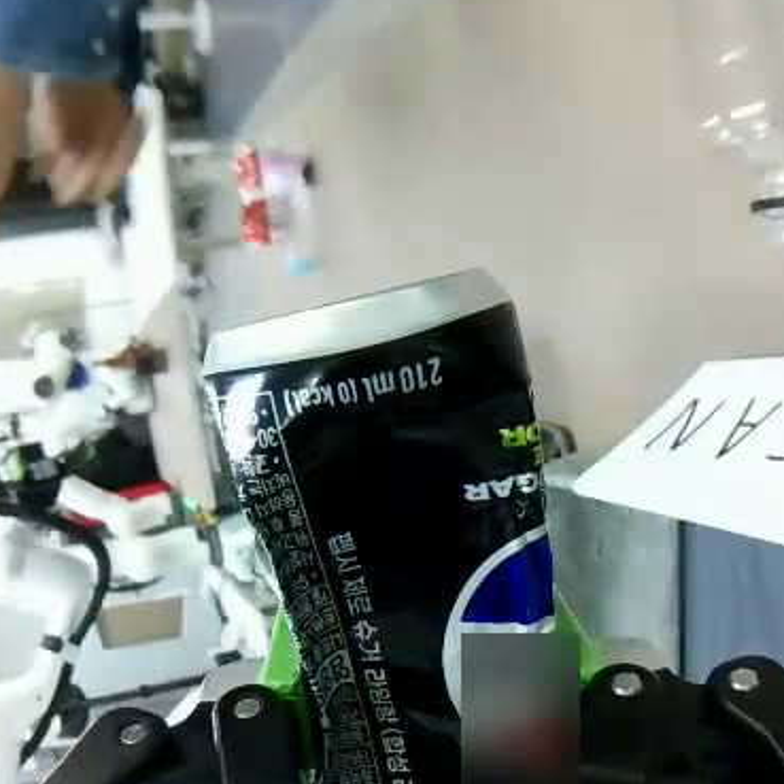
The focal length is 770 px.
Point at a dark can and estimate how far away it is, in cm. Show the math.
Position in the image: (385, 542)
Edges: (283, 605), (547, 539)
Apparent size = √((547 - 283)² + (605 - 539)²) = 272 px
Actual size ≈ 4.1 cm
Depth = focal length · actual size / apparent size = 770 · 4.1 / 272 = 11.6 cm
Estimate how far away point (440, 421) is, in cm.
10.8
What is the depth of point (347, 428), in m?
0.109
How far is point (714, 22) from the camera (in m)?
0.325
